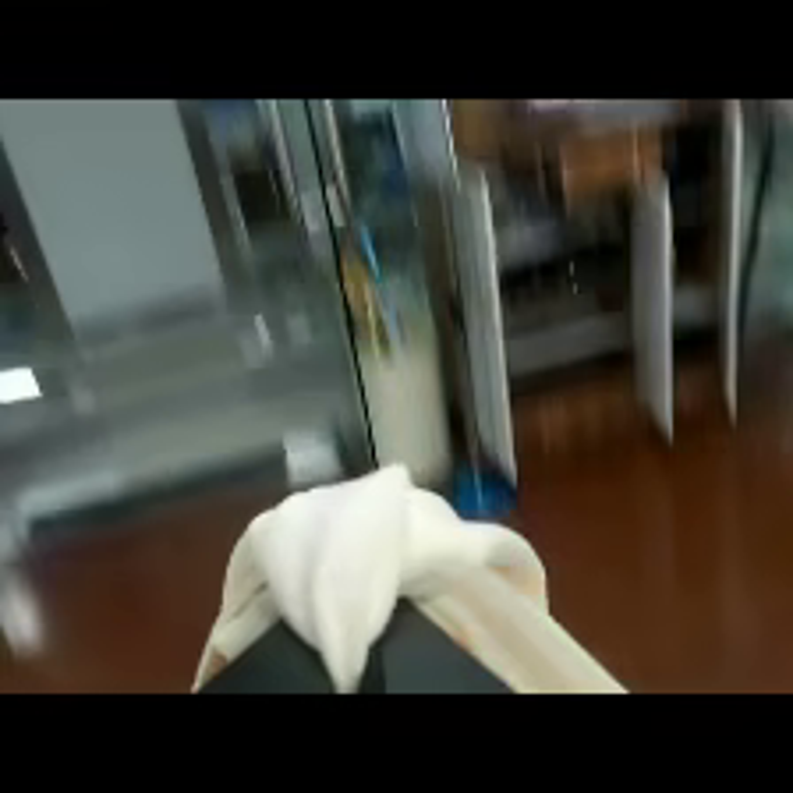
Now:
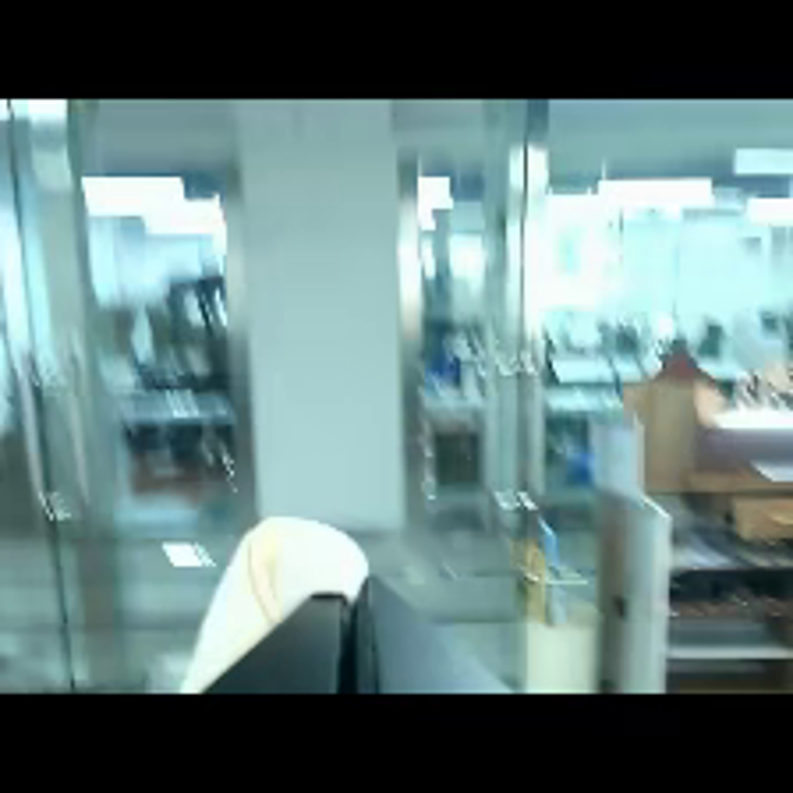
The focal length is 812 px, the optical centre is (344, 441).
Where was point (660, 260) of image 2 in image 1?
out of view
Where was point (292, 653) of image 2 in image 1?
on the gripper
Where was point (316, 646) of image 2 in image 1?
on the gripper
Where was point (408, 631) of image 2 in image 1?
on the gripper
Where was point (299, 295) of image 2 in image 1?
out of view
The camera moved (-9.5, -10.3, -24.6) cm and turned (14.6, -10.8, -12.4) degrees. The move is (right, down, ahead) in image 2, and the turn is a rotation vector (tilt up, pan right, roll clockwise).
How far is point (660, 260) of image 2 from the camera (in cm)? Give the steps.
In image 1: out of view, so can't triangulate
Estimated depth ≈ 254.0 cm
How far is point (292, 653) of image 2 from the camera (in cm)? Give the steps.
In image 1: it moves with the camera, so can't triangulate
Estimated depth ≈ 14.7 cm
